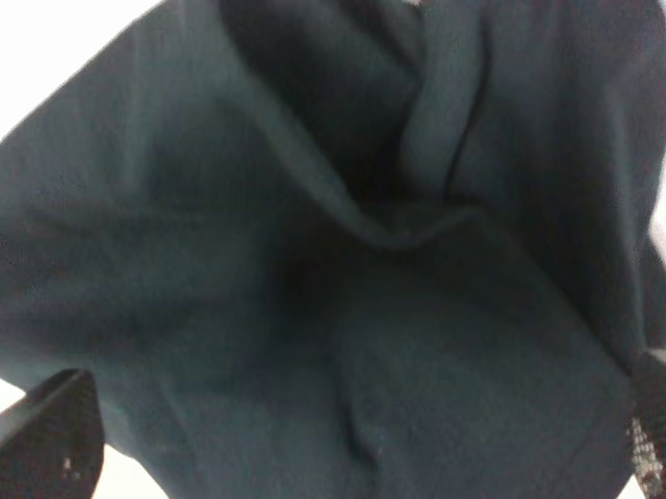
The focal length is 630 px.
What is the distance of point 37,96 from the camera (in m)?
0.229

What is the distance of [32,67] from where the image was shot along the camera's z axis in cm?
22.8

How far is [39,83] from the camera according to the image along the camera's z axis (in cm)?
22.9

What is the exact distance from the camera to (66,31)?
227 mm
